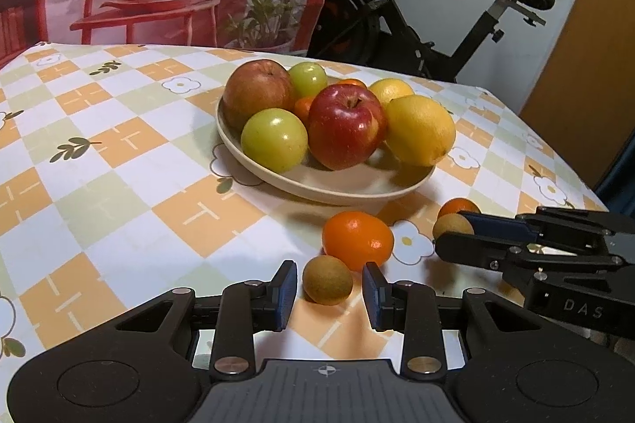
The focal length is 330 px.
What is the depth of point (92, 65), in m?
0.317
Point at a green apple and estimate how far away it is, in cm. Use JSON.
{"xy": [274, 137], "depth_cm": 21.4}
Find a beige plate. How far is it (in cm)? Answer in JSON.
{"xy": [381, 179], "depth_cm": 27.1}
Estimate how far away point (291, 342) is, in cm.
15.6
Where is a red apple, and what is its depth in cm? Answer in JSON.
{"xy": [347, 124], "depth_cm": 22.5}
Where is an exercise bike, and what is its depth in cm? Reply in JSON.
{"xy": [347, 35], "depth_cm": 128.0}
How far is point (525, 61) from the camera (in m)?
1.145
